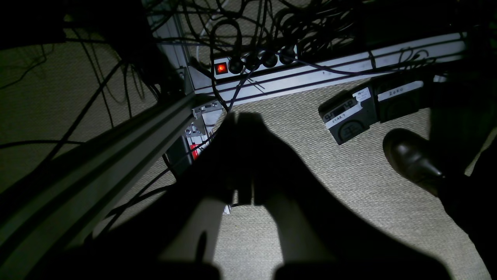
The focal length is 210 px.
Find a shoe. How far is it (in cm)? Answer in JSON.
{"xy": [412, 158], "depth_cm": 61.6}
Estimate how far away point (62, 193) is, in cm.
19.1
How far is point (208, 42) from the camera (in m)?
0.590
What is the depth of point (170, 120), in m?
0.401
